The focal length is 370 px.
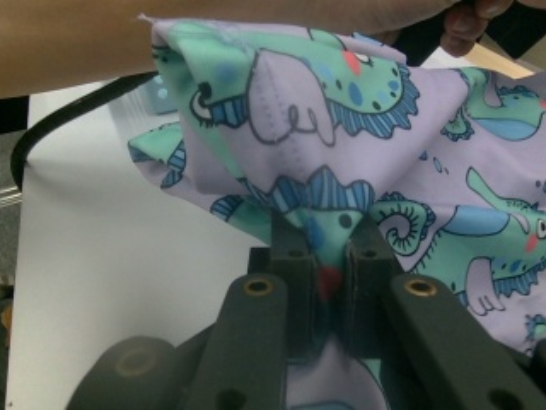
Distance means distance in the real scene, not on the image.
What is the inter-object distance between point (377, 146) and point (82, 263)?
21.8 cm

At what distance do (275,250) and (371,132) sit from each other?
1.59 inches

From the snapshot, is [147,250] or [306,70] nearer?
[306,70]

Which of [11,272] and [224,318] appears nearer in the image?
[224,318]

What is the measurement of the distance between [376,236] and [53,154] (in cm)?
32.0

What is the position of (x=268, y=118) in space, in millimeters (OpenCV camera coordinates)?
(-1, -19, 83)

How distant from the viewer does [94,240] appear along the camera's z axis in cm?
25.8

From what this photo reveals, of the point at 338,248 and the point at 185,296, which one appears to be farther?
the point at 185,296

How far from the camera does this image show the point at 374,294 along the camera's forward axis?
0.078 metres

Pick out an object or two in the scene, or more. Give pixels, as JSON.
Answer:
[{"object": "cloth", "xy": [470, 171]}]

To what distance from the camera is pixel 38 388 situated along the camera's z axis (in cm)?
19.1

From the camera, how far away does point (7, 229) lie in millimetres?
1161

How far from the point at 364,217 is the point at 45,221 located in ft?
0.836

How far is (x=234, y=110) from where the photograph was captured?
0.083 m

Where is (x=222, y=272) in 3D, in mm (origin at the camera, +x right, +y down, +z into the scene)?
(-32, 43, 240)

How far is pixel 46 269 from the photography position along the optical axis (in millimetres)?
241

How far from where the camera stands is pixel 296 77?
8.6cm

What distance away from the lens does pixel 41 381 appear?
19.3cm
